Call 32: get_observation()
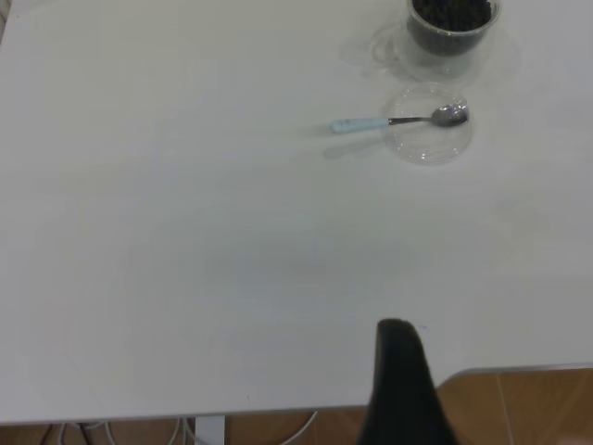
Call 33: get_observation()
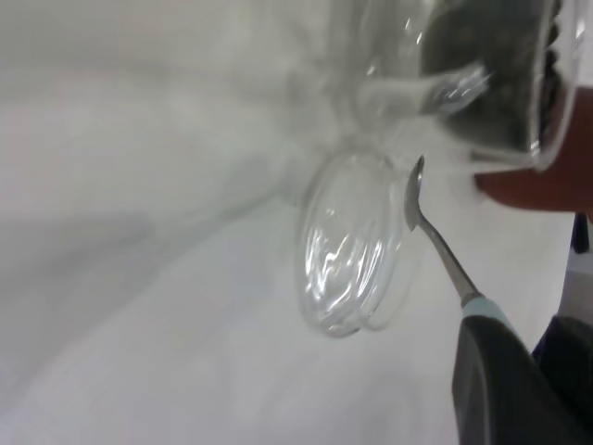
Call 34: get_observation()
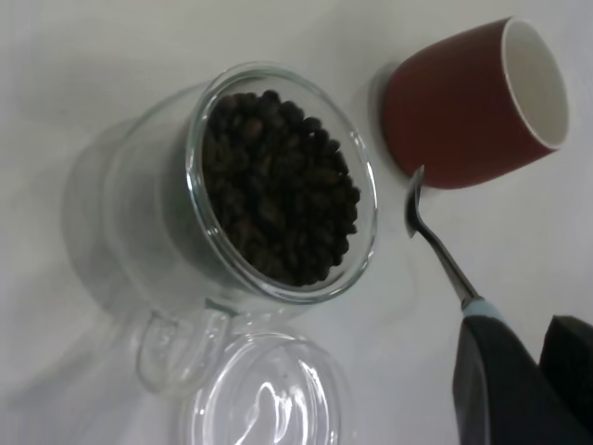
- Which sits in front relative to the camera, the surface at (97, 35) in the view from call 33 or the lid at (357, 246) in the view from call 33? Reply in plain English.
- Comparing the surface at (97, 35) in the view from call 33 and the lid at (357, 246) in the view from call 33, the smaller distance from the camera belongs to the surface at (97, 35) in the view from call 33.
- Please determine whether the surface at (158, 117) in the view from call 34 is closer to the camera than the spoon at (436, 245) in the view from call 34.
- yes
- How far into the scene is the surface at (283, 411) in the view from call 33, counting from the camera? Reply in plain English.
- The distance from the camera to the surface at (283, 411) in the view from call 33 is 25.6 cm.
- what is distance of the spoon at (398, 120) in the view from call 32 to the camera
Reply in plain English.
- The distance from the camera to the spoon at (398, 120) in the view from call 32 is 55.3 cm.
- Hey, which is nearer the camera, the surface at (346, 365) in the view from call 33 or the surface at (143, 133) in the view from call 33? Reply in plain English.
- When the surface at (346, 365) in the view from call 33 and the surface at (143, 133) in the view from call 33 are compared by distance to the camera, the closer is the surface at (143, 133) in the view from call 33.
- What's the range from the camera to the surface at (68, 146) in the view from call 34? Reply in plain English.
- The depth at the surface at (68, 146) in the view from call 34 is 23.2 cm.
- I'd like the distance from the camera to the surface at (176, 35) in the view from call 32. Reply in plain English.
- The surface at (176, 35) in the view from call 32 is at a depth of 60.5 cm.
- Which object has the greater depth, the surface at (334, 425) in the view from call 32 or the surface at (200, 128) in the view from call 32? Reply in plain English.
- Between the surface at (200, 128) in the view from call 32 and the surface at (334, 425) in the view from call 32, the one that lies farther from the camera is the surface at (334, 425) in the view from call 32.
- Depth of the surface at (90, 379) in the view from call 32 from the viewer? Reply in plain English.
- Along the camera's viewing axis, the surface at (90, 379) in the view from call 32 is 45.2 cm out.
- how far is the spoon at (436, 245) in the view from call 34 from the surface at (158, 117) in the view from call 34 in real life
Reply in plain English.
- The actual distance between the surface at (158, 117) in the view from call 34 and the spoon at (436, 245) in the view from call 34 is close to 20.9 cm.
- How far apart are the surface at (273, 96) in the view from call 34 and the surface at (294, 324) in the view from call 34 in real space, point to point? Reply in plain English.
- Straight-line distance, the surface at (273, 96) in the view from call 34 to the surface at (294, 324) in the view from call 34: 12.4 cm.
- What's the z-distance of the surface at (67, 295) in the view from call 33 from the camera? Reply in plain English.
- Measured from the camera, the surface at (67, 295) in the view from call 33 is 15.2 cm away.
